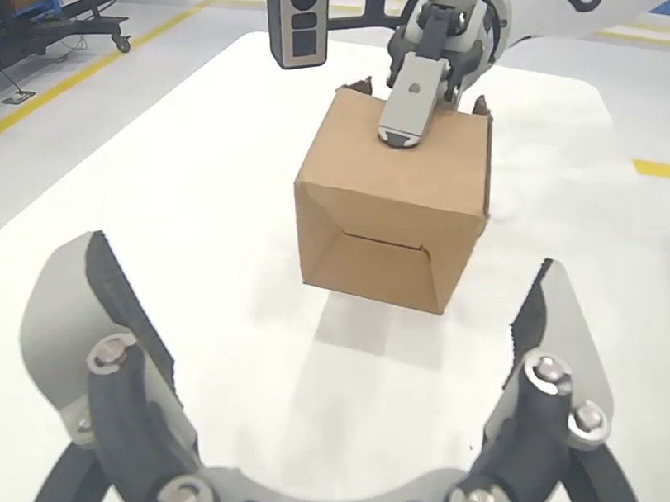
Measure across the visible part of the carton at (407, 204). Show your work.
True size ≈ 8.2 cm
Edges: (294, 183), (488, 219)
Size in pixels = √((488 - 294)² + (219 - 183)²) = 197 px
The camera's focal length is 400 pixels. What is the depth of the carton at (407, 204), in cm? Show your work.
Depth = focal length × true size / size in pixels = 400 × 8.2 / 197 = 16.6 cm
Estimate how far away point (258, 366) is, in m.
0.264
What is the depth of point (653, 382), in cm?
26.4
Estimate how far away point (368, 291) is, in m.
0.216
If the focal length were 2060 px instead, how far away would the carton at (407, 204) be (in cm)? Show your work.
Depth = focal length × true size / size in pixels = 2060 × 8.2 / 197 = 85.7 cm
